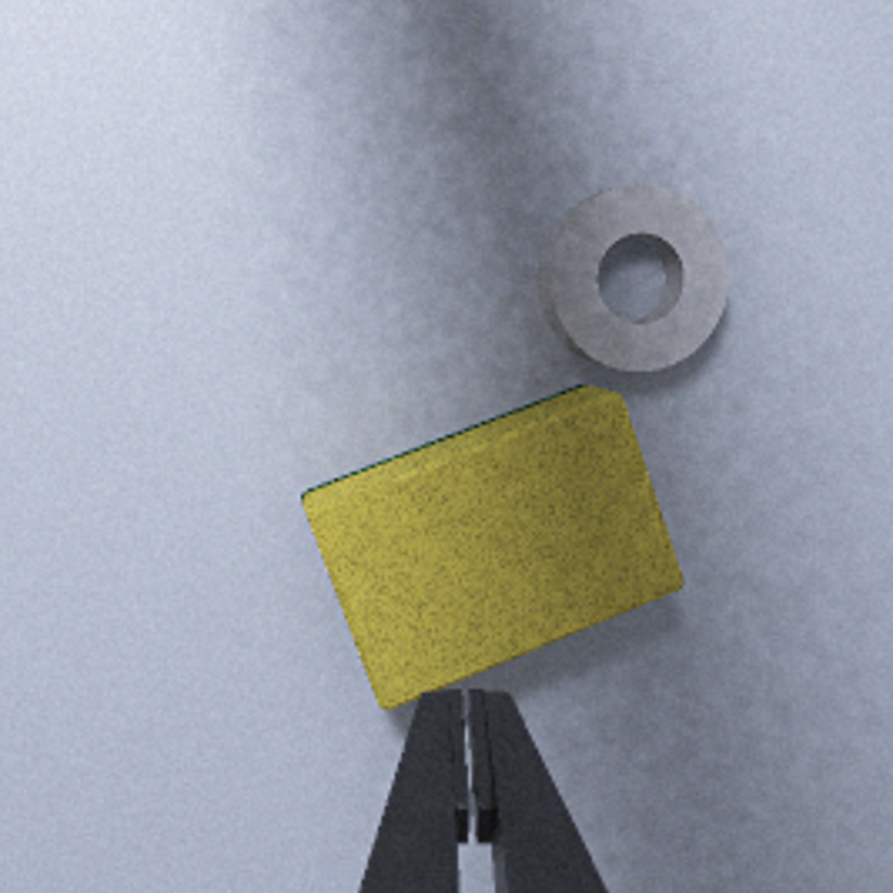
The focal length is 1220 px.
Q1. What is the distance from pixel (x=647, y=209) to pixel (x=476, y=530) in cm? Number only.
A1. 13

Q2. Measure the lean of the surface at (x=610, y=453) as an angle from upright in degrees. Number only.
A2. 90

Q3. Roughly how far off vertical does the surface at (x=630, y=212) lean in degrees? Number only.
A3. 90

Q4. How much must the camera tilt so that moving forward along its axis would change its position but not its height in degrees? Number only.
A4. 77

